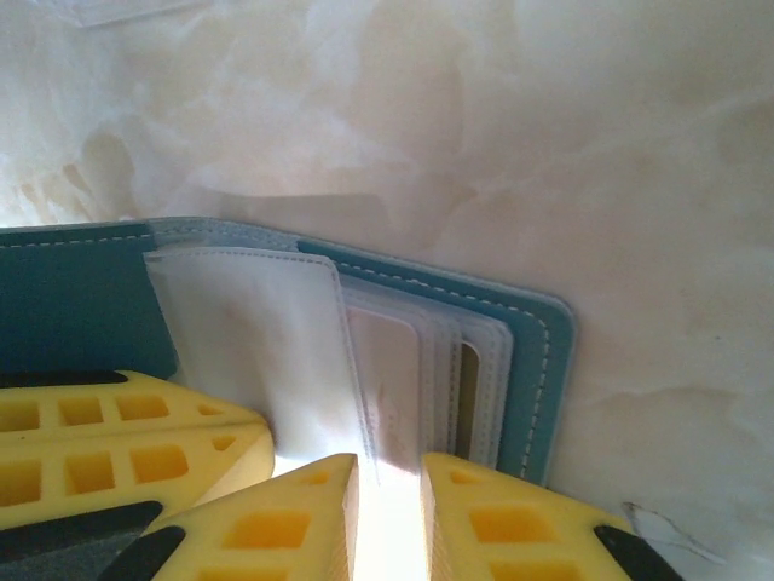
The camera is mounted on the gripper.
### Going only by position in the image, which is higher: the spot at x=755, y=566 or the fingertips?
the fingertips

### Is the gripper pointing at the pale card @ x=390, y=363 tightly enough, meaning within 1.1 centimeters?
no

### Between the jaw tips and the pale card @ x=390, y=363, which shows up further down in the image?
the jaw tips

